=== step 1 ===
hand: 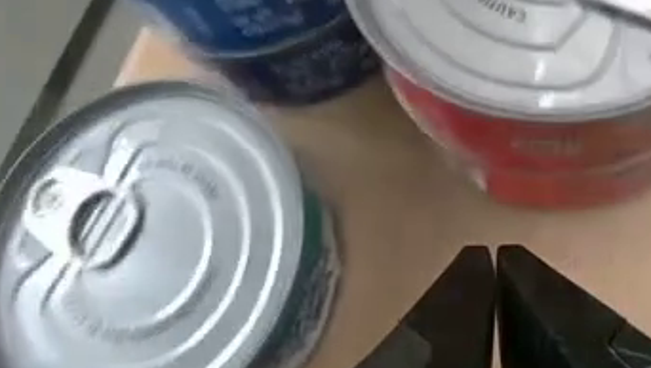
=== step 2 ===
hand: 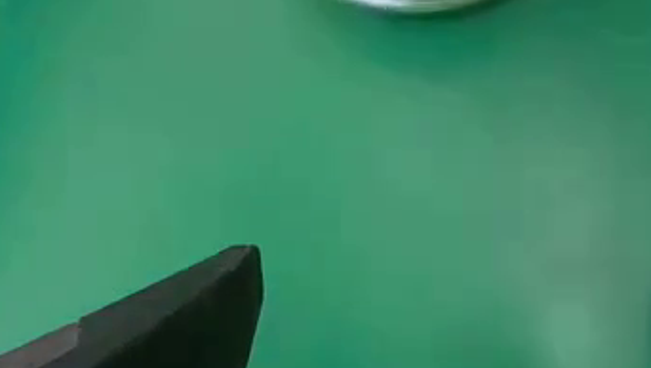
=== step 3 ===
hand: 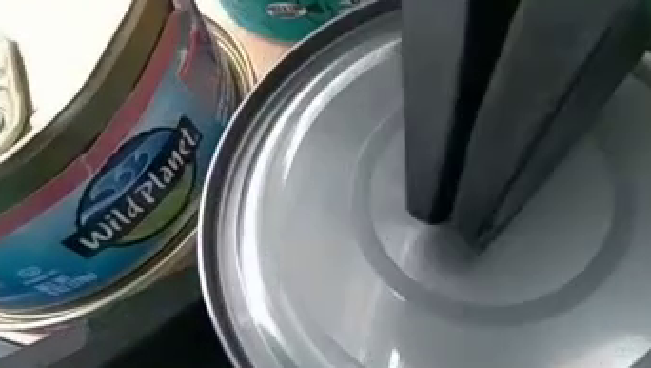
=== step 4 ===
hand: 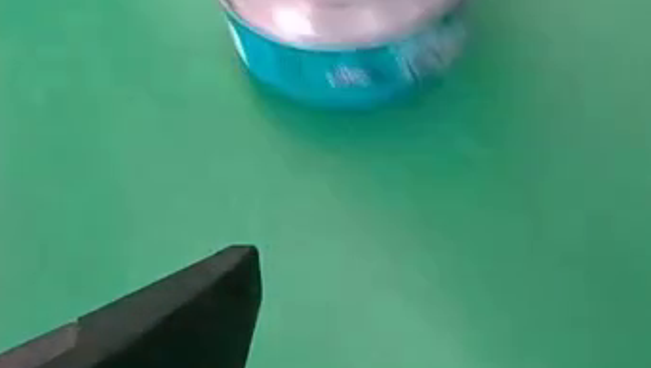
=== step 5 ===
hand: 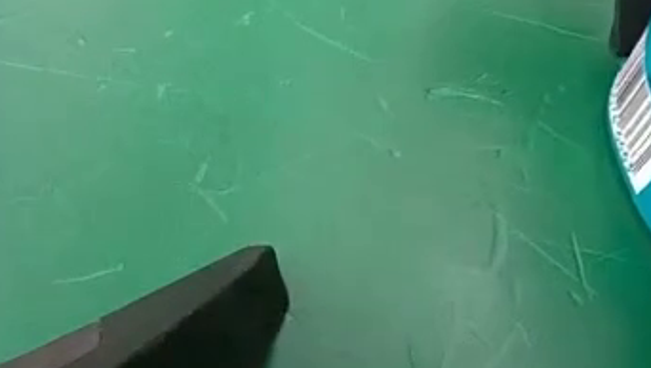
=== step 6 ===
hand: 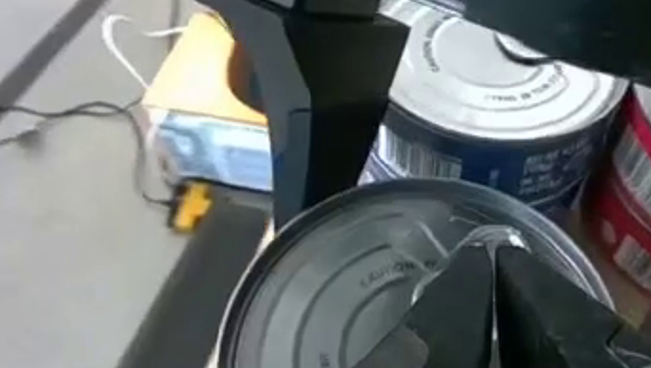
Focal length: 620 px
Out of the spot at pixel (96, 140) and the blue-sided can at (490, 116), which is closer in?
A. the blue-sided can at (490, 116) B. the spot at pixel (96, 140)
A. the blue-sided can at (490, 116)
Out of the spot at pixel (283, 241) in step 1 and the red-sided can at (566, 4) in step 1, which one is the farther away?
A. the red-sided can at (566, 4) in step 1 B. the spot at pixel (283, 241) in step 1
B. the spot at pixel (283, 241) in step 1
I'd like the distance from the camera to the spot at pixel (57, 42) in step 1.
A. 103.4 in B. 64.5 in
B. 64.5 in
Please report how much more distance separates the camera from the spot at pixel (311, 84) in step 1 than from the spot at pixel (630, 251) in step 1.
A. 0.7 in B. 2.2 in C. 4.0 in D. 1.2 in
D. 1.2 in
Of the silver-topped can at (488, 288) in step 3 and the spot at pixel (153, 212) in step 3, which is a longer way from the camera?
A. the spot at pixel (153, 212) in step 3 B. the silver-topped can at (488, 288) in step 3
A. the spot at pixel (153, 212) in step 3
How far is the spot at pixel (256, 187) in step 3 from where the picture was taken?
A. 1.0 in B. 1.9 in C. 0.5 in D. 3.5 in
D. 3.5 in
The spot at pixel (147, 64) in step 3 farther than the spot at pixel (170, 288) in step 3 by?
1.1 in
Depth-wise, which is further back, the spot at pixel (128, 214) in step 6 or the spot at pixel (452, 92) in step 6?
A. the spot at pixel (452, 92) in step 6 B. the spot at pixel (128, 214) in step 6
B. the spot at pixel (128, 214) in step 6
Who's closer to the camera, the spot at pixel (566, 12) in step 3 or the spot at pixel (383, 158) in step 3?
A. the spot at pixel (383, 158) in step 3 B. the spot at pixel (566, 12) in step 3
B. the spot at pixel (566, 12) in step 3
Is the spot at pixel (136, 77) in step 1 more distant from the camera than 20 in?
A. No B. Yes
A. No
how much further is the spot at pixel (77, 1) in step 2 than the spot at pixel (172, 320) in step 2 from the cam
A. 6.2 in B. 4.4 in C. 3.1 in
B. 4.4 in
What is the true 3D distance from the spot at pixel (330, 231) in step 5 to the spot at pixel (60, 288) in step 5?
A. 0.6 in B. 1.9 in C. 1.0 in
B. 1.9 in
